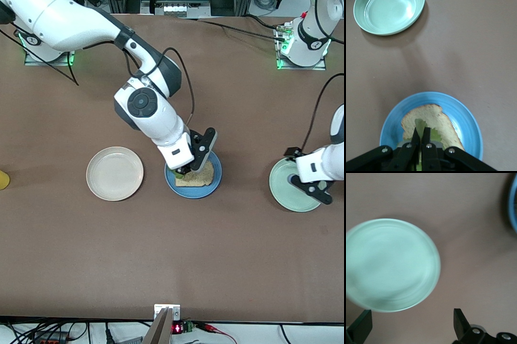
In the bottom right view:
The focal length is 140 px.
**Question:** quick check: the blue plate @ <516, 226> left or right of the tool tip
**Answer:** right

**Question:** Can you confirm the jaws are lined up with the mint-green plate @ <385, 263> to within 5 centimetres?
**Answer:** No.

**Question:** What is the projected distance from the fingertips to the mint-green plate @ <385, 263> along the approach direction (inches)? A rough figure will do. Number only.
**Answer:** 5

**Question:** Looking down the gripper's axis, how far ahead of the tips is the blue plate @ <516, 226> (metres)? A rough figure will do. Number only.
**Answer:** 0.14

